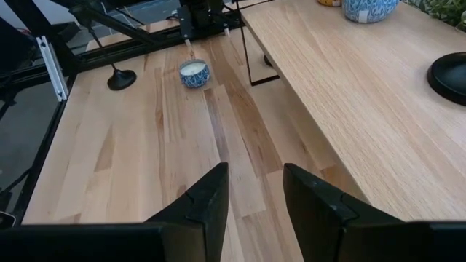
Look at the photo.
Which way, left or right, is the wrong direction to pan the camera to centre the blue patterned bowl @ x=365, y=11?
left
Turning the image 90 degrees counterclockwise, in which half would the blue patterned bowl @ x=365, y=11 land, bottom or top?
top
